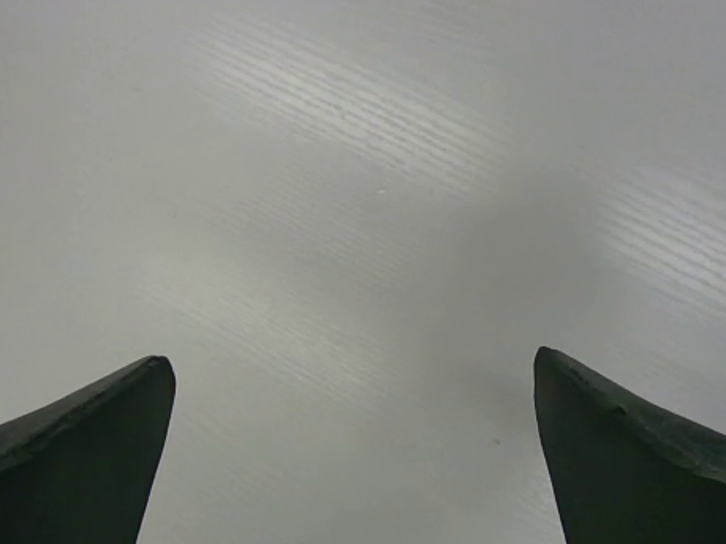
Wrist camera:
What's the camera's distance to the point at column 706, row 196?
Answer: It's roughly 25 cm from the lens.
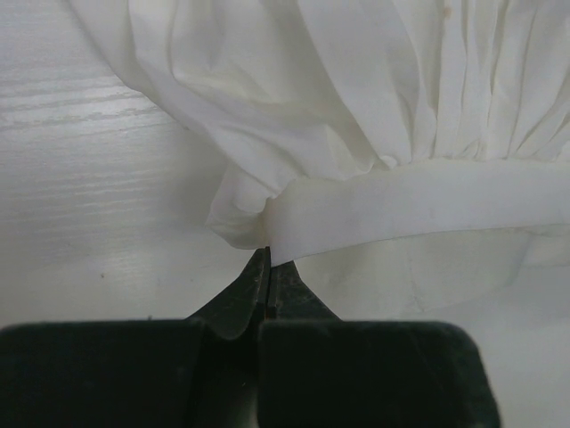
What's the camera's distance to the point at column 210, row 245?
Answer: It's roughly 19 cm from the lens.
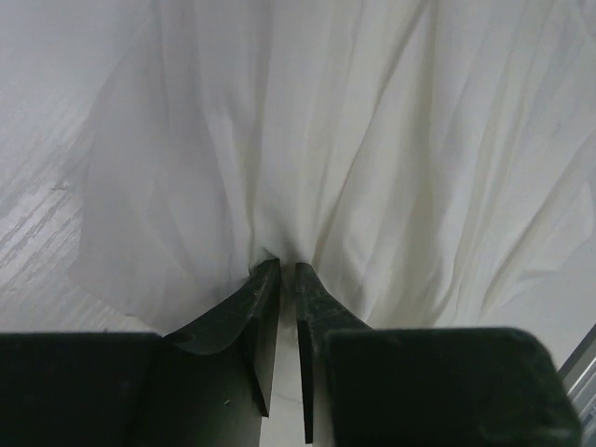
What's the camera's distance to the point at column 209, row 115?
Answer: It's roughly 13 cm from the lens.
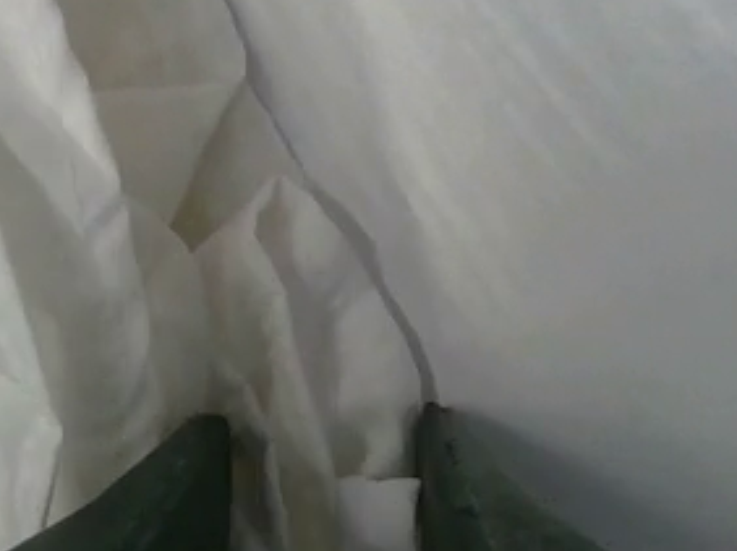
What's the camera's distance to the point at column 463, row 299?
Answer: It's roughly 14 cm from the lens.
